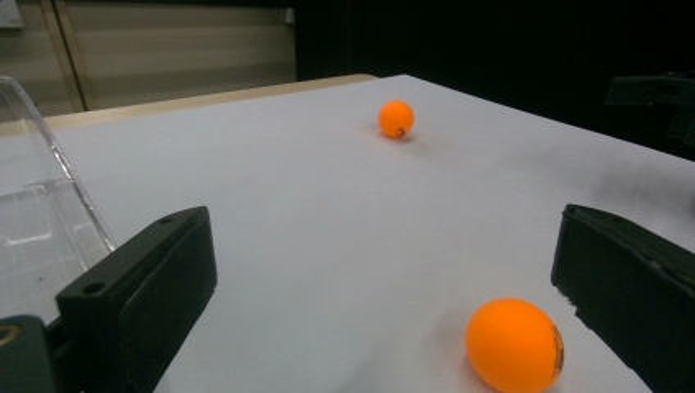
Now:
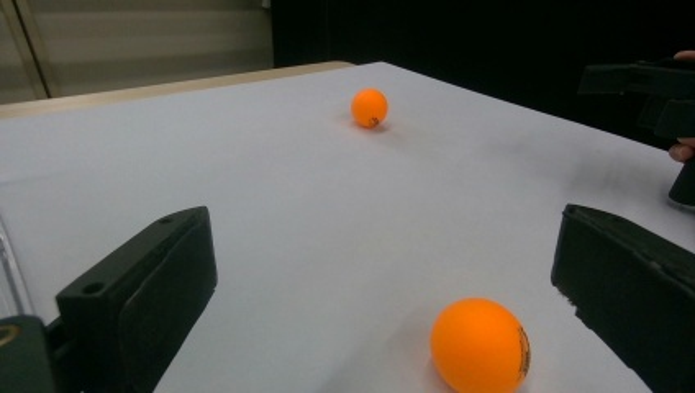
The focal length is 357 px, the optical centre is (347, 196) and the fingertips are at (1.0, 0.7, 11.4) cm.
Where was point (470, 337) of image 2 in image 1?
[505, 334]
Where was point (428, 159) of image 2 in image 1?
[454, 169]
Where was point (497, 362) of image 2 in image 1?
[532, 359]
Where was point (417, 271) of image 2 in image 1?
[447, 274]
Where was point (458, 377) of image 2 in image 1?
[494, 374]
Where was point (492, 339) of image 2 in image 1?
[527, 337]
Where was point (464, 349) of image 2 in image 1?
[500, 346]
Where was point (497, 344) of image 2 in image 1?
[532, 342]
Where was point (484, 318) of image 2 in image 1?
[519, 316]
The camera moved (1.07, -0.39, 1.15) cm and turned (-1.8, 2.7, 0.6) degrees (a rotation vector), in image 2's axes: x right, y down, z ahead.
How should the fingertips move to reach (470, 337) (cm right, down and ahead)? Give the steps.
Match in image 1: (505, 334)
Lens distortion: small
With the camera's turn undone = (505, 334) rotated by (1.8, -2.7, -0.6) degrees = (485, 317)
Parallax in y = 317 - 337 = -20 px
Pixels from centre = 317 - 196 = 121 px
Depth = (focal length * move down - pixels from centre * move ahead) / parallax = (357 * (-0.39) - 121 * 1.15) / (-20) = (-139.23 - 139.15) / (-20) = -278.38 / (-20) = 13.9 cm
Right of the camera = (x - centre x) * depth / focal length = (470 - 347) * 13.9 / 357 = 4.8 cm
Down from the camera = (y - centre y) * depth / focal length = (337 - 196) * 13.9 / 357 = 5.5 cm
From the fingertips = (right, down, depth) - fingertips = (4.8, 5.5, 13.9) - (1.0, 0.7, 11.4) = (3.8, 4.8, 2.5) cm
Between the fingers? no
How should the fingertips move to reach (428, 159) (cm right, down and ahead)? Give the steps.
Match in image 1: (454, 169)
Lens distortion: small
With the camera's turn undone = (454, 169) rotated by (1.8, -2.7, -0.6) degrees = (436, 157)
Parallax in x = 436 - 428 = 8 px, too small to triangulate
Depth ~ 34.6 cm
Right of the camera = (x - centre x) * depth / focal length = (428 - 347) * 34.6 / 357 = 7.9 cm
Down from the camera = (y - centre y) * depth / focal length = (159 - 196) * 34.6 / 357 = -3.6 cm
From the fingertips = (right, down, depth) - fingertips = (7.9, -3.6, 34.6) - (1.0, 0.7, 11.4) = (6.9, -4.3, 23.2) cm
Between the fingers? no
